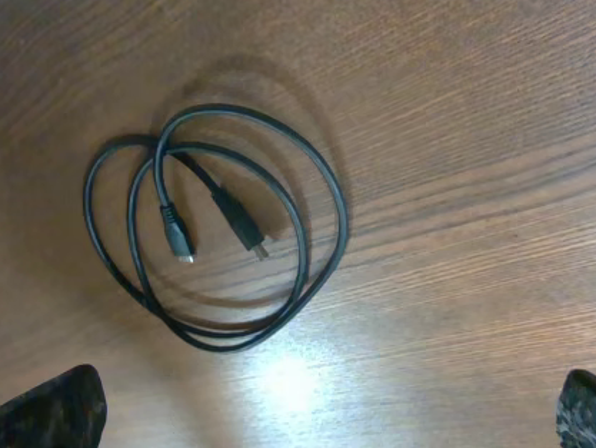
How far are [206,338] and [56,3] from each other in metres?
0.245

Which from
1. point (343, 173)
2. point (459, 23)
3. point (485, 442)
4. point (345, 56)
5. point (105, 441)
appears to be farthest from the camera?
point (105, 441)

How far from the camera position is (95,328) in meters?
0.416

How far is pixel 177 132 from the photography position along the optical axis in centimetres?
29.3

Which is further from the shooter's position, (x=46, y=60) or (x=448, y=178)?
(x=46, y=60)

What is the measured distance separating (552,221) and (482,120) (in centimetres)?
6.2

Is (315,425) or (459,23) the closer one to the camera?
(459,23)

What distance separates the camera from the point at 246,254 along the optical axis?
0.313 metres

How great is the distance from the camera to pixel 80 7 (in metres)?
0.282

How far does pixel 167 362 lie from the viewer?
1.307 feet

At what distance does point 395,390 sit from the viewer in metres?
0.313

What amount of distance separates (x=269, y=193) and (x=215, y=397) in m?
0.204

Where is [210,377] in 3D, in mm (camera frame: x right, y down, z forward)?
(-71, 126, 384)

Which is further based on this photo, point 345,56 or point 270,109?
point 270,109

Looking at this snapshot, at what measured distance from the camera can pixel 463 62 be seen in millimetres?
211

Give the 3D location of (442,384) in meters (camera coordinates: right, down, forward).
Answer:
(0.095, 0.105, 0.295)

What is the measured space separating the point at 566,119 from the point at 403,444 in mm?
250

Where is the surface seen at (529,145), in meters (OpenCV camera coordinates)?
(0.111, -0.038, 0.214)

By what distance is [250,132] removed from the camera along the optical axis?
0.272 meters

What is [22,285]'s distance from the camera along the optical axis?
431 mm

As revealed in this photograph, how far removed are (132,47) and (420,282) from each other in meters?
0.218

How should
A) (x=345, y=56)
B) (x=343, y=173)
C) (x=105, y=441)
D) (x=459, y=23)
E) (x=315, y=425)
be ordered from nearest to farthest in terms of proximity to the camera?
(x=459, y=23) < (x=345, y=56) < (x=343, y=173) < (x=315, y=425) < (x=105, y=441)

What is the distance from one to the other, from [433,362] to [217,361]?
17.2cm
